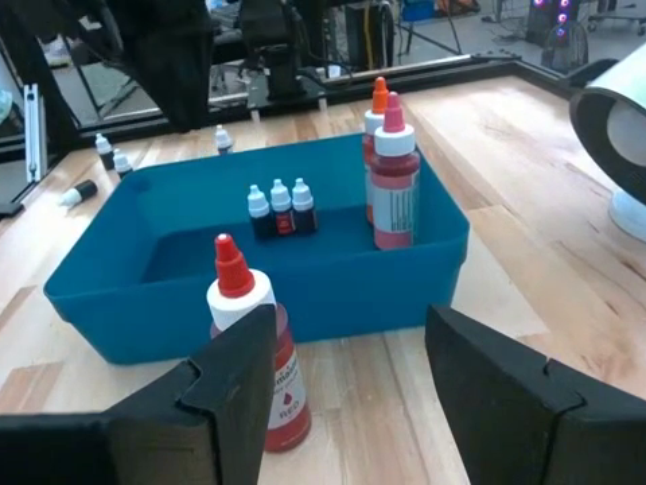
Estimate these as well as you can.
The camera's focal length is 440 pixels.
how far away is the point at <399, 108> from the camera in this shot
A rough figure will do. Reply in plain English.
Answer: About 0.30m.
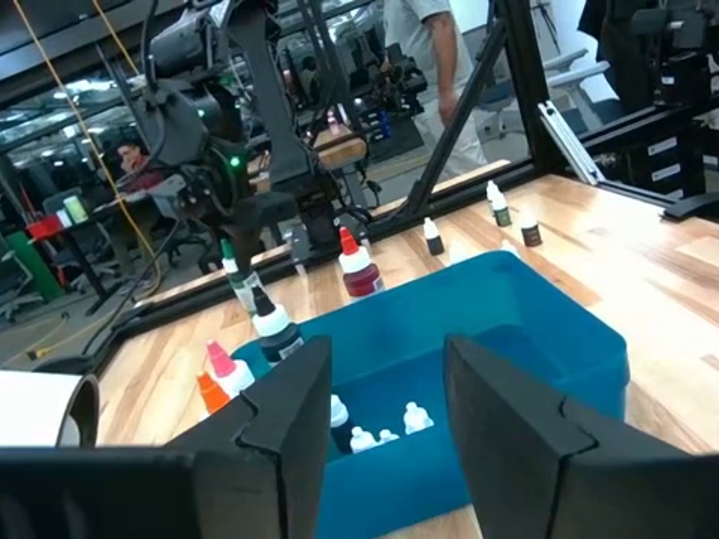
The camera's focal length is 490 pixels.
how far away is the point at <23, 89> from the camera in this shot
A rough figure will do. Reply in plain English.
Answer: About 3.36m.
